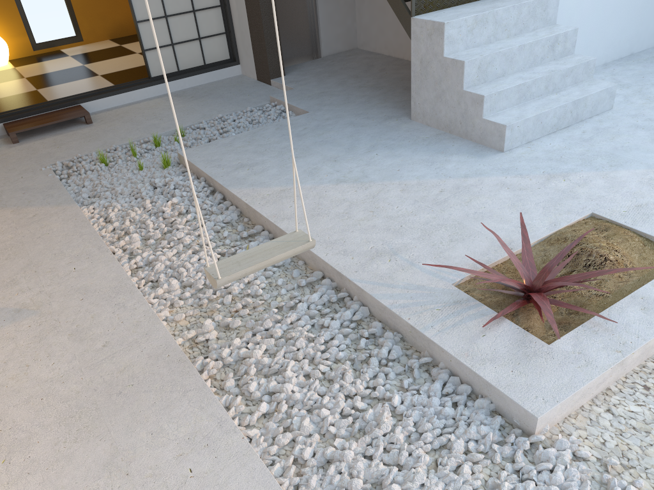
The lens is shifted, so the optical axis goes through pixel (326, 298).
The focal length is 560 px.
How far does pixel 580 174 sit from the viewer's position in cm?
338

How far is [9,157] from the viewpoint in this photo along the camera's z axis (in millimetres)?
4697

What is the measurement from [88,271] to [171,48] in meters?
3.62

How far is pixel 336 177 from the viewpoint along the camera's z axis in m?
3.65

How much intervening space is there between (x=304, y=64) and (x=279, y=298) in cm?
409

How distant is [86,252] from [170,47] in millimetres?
3402

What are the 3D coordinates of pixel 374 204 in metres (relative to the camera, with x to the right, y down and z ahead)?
(0.28, -0.55, 3.30)

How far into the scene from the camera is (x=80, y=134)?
500 cm

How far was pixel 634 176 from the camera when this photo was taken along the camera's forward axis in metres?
3.30

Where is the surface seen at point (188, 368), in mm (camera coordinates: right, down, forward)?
(-584, 297, 2381)

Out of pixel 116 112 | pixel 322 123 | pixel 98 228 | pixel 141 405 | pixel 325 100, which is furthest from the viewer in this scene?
pixel 116 112

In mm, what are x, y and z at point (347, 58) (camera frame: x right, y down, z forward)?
(218, -2603, 6113)

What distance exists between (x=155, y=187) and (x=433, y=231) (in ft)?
6.92

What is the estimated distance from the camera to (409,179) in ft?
11.6

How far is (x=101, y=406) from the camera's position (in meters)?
2.24

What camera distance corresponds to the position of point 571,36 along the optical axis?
165 inches

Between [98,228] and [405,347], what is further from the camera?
[98,228]

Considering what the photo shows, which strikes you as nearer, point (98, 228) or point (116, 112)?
point (98, 228)

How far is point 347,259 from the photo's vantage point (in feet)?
9.35

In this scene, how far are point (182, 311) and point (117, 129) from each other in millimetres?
2955

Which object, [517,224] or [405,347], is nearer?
[405,347]

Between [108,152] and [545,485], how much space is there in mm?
4164

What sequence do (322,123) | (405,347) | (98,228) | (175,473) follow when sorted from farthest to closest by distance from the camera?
(322,123), (98,228), (405,347), (175,473)
